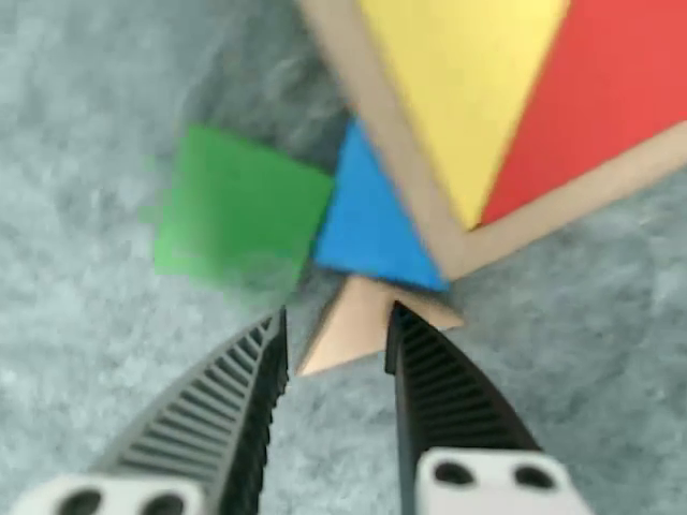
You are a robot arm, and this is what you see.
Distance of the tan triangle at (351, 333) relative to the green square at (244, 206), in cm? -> About 4.0 cm apart.
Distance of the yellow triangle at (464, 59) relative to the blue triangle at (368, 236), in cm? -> About 4.0 cm apart.
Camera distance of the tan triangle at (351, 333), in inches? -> 4.7 in, roughly.
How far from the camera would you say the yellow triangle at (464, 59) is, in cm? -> It's roughly 9.2 cm from the lens.
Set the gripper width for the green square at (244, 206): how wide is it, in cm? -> Just about 3.3 cm.
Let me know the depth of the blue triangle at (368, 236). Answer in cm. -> The blue triangle at (368, 236) sits about 10.9 cm away.
